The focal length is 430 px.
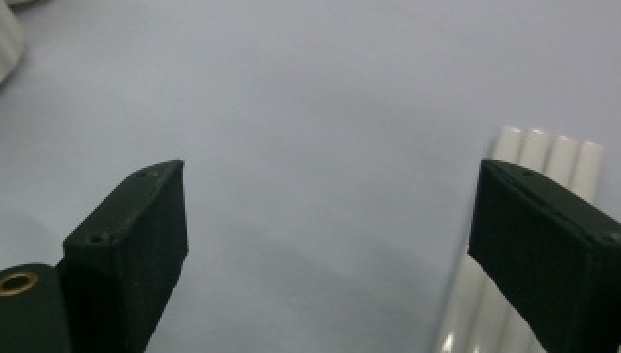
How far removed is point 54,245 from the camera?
0.131m

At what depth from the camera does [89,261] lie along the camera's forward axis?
0.061 m

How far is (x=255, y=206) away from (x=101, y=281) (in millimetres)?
78

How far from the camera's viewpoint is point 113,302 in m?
0.062

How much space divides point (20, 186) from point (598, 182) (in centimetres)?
19.3

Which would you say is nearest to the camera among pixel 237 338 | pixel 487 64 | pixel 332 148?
pixel 237 338

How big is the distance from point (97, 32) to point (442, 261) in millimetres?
166

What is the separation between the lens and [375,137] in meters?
0.152

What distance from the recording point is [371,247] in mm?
131

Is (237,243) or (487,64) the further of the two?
(487,64)

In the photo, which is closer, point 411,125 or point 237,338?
point 237,338

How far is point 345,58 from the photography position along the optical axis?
0.171 m

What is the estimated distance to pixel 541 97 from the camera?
0.161 meters

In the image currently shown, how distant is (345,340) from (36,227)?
0.103m

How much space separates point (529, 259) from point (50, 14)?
8.27 inches

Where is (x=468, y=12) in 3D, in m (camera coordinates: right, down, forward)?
(0.068, -0.071, 0.185)

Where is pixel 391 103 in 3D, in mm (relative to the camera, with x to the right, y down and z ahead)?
(30, -27, 159)

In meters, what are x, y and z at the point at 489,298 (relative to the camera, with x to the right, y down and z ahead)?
(0.048, 0.033, 0.118)

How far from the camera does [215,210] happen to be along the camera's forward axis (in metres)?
0.138

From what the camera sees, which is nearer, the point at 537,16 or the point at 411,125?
the point at 411,125

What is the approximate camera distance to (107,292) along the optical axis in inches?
2.43

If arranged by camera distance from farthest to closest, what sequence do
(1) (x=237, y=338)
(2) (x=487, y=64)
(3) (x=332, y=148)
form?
(2) (x=487, y=64), (3) (x=332, y=148), (1) (x=237, y=338)

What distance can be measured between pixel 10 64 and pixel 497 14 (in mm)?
201
